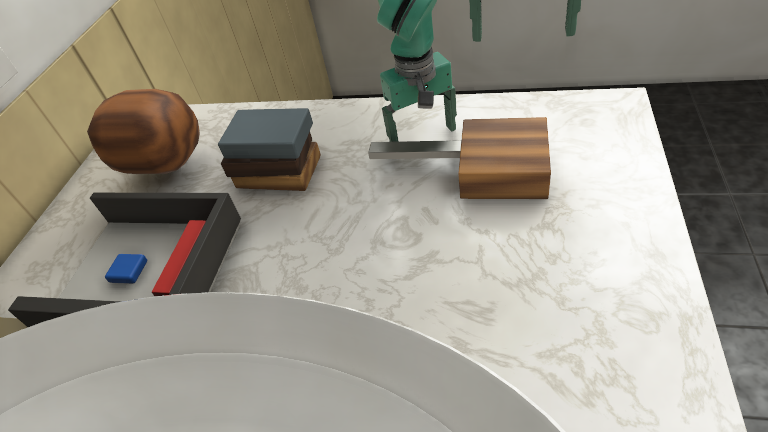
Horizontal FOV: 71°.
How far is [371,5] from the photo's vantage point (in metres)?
2.395

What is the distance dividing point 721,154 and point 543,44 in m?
0.858

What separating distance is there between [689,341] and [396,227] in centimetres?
43.2

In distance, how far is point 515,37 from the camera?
240.1 cm

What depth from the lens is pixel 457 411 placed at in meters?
0.566

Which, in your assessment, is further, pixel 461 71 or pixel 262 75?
pixel 461 71

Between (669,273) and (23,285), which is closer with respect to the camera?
(669,273)

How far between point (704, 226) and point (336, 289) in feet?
5.268

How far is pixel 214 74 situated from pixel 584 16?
61.75 inches

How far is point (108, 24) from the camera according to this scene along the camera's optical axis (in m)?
1.199

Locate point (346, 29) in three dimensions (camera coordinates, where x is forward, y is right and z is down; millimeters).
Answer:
(2500, -174, -867)

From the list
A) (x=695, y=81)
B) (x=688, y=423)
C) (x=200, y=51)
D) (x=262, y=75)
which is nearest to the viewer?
(x=688, y=423)

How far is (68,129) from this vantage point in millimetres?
1092

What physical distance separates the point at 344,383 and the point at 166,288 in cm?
30.9

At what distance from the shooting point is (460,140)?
3.001 feet

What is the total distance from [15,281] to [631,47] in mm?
2389

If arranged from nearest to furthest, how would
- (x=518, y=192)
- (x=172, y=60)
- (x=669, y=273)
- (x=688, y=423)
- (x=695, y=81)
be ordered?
(x=688, y=423) → (x=669, y=273) → (x=518, y=192) → (x=172, y=60) → (x=695, y=81)

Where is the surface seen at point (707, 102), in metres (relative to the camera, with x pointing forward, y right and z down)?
(2.318, 1.395, -0.489)

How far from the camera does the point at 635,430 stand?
600mm

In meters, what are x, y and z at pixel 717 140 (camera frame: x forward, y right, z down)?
(2.152, 1.335, -0.302)

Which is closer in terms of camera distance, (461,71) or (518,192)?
(518,192)

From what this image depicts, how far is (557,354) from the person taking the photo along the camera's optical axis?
0.675 metres

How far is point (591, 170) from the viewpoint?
2.908 ft
